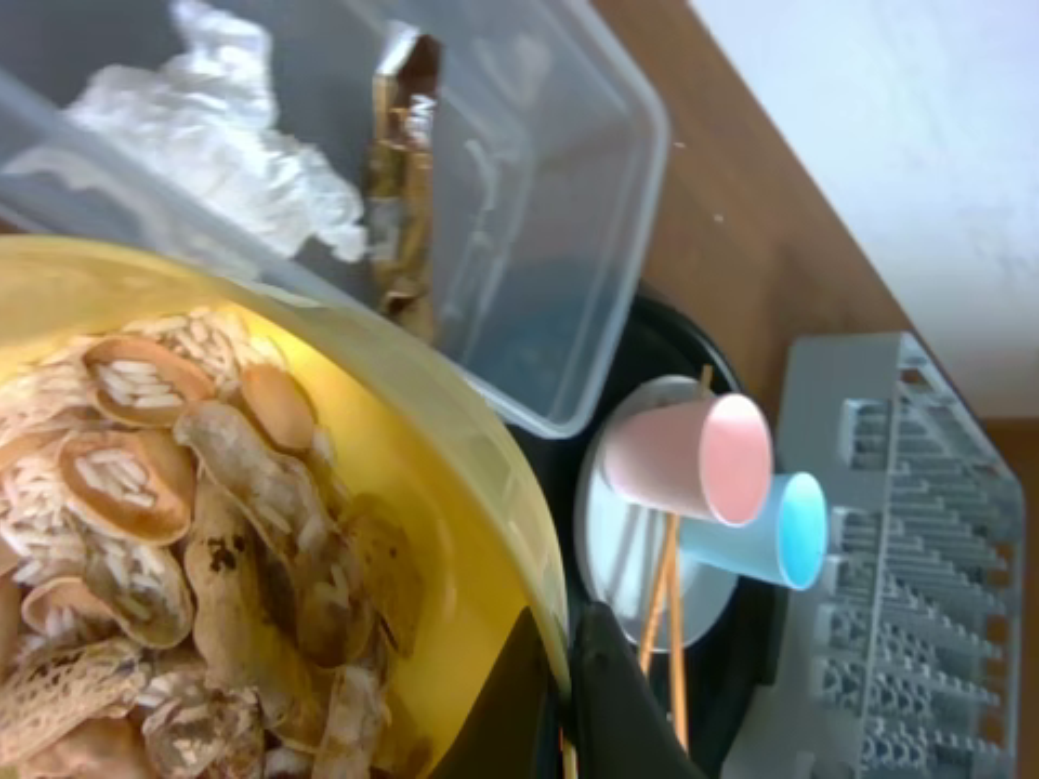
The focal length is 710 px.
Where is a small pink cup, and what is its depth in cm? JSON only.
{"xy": [689, 451], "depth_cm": 39.3}
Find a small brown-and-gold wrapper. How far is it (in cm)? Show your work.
Pixel: (410, 63)
Endpoints: (366, 182), (429, 182)
Apparent span = 429 - 366 = 63 px
Real span ≈ 3.0 cm
Distance = focal length × real span / apparent span = 710 × 3.0 / 63 = 33.8 cm
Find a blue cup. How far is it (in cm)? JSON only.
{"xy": [771, 550], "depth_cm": 45.0}
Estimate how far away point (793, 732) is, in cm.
53.1
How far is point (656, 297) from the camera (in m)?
0.51
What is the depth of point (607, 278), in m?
0.33
